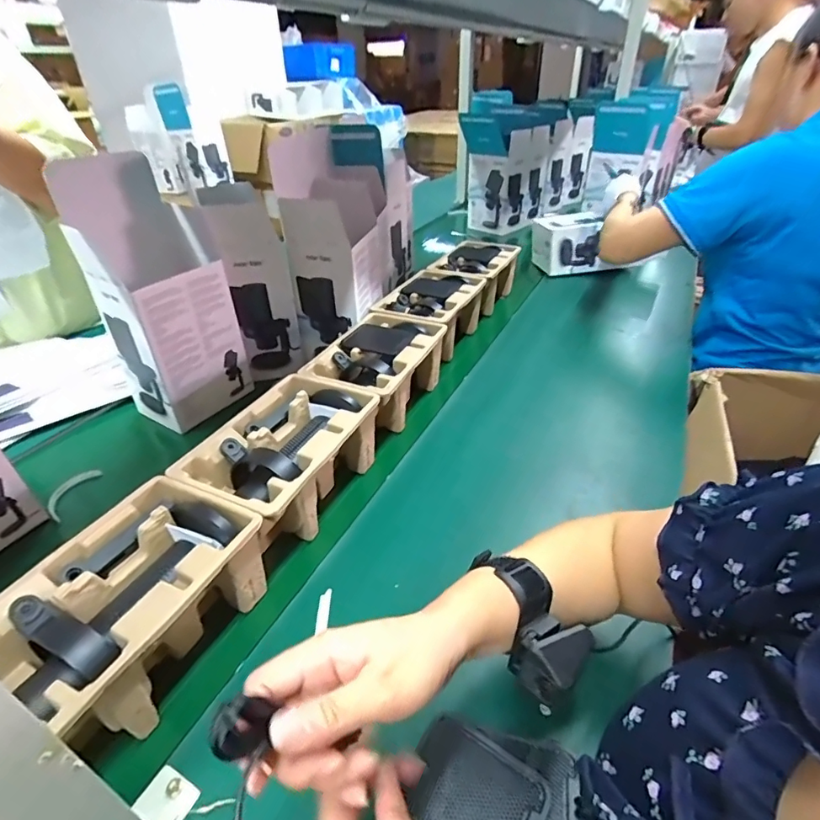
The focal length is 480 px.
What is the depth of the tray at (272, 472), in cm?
59.3
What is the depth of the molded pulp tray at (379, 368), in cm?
76.2
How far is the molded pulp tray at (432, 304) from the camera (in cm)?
93.6
